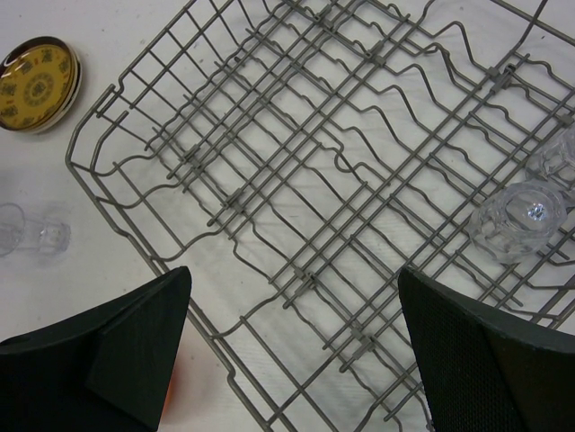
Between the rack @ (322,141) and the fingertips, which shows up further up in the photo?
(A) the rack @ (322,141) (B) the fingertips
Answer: A
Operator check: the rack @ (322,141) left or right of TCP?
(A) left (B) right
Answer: B
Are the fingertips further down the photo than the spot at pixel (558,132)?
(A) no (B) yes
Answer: B
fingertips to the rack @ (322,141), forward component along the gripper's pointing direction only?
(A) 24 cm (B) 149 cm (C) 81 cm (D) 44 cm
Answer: A
